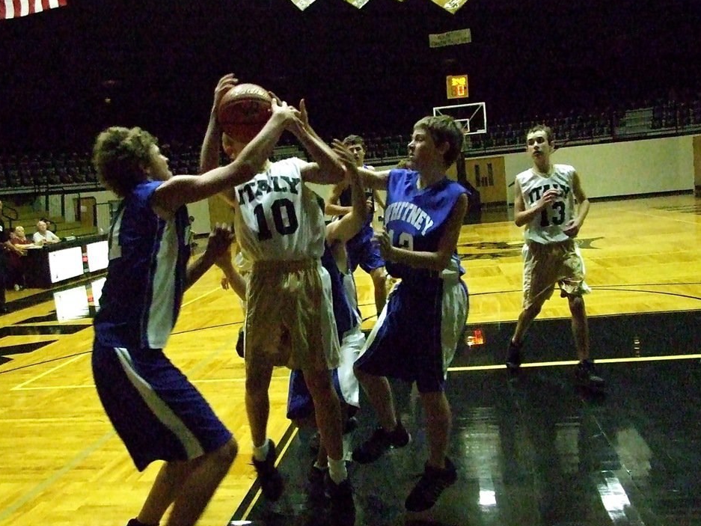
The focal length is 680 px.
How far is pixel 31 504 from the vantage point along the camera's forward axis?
3.23m

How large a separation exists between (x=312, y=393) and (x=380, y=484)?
65 centimetres

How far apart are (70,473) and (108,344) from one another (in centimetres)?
182

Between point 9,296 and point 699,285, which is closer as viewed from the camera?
point 699,285

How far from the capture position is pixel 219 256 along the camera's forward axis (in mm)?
2522

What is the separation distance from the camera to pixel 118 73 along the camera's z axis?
65.9 feet

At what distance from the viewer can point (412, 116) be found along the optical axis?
2472 cm

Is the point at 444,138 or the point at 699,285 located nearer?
the point at 444,138

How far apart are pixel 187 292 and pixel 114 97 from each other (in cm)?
1309

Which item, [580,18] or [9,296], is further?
[580,18]

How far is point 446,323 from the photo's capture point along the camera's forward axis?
2893 millimetres

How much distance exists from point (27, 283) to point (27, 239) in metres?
1.38

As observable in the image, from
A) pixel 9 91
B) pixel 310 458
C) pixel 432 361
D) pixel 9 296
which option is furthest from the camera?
pixel 9 91

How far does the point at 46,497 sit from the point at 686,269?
7.60 meters

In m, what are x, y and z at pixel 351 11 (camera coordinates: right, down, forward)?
(0.04, -7.62, 20.83)

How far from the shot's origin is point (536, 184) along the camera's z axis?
4662mm

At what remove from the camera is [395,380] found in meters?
4.98

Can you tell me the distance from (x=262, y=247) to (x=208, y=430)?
0.87m

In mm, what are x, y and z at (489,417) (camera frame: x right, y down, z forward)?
(808, 897, 3946)

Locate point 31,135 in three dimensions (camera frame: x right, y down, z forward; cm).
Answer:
(-947, -377, 1998)

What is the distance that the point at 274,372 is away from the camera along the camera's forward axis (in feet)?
17.4

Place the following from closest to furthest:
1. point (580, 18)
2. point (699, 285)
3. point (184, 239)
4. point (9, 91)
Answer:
point (184, 239) < point (699, 285) < point (9, 91) < point (580, 18)

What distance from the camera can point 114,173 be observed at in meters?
2.23
